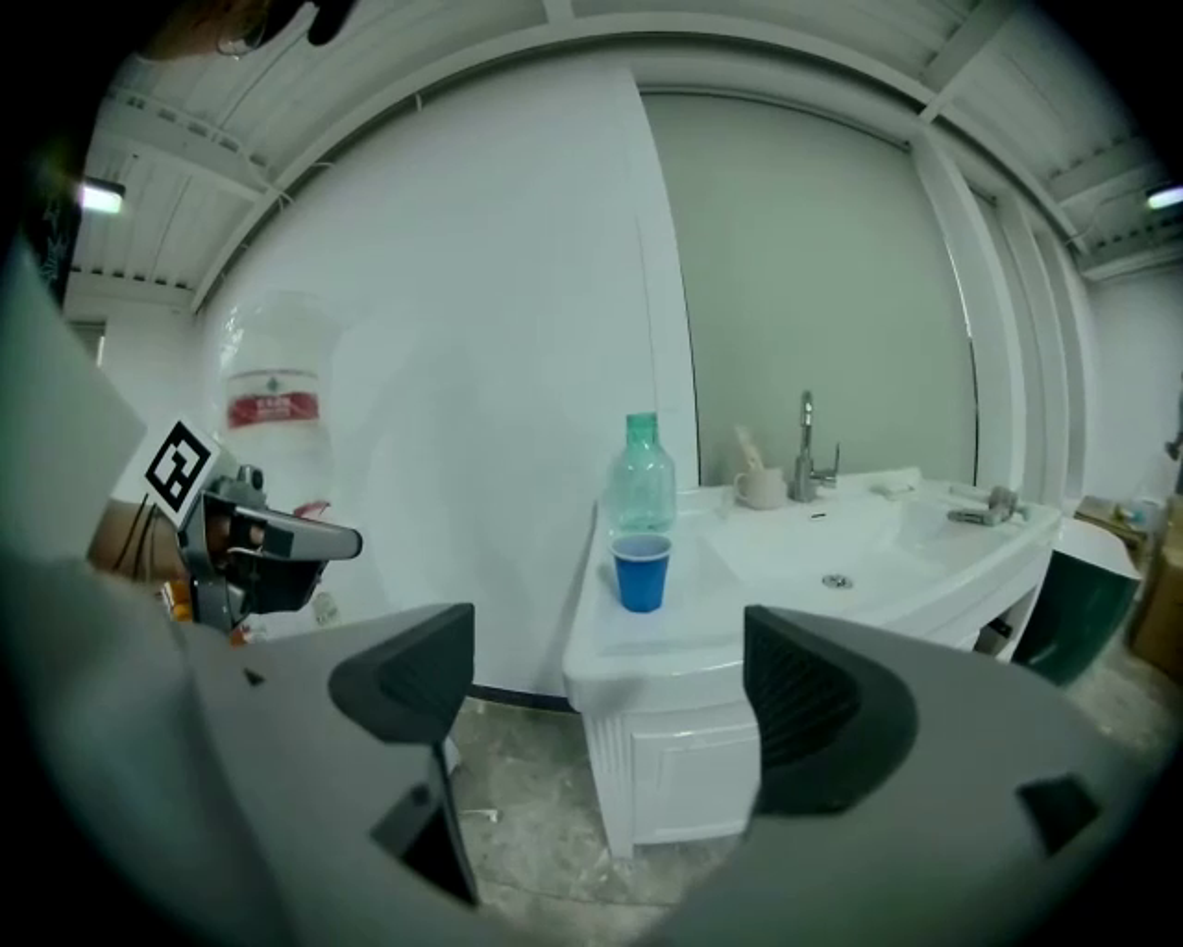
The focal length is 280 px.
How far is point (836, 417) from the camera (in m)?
0.749
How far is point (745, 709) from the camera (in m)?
0.207
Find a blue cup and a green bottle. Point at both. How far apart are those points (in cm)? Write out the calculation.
Blue cup: pixel (642, 557), depth ≈ 28.9 cm
Green bottle: pixel (642, 494), depth ≈ 55.3 cm
Gap in the image plane ≈ 6.0 cm
Depth gap = 55.3 − 28.9 = 26.4 cm
Straight-line distance = √(gap in the image plane² + depth gap²) = √(6.0² + 26.4²) = 27.1 cm
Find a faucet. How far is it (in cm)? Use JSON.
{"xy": [806, 478], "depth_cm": 57.9}
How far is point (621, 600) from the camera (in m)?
0.312
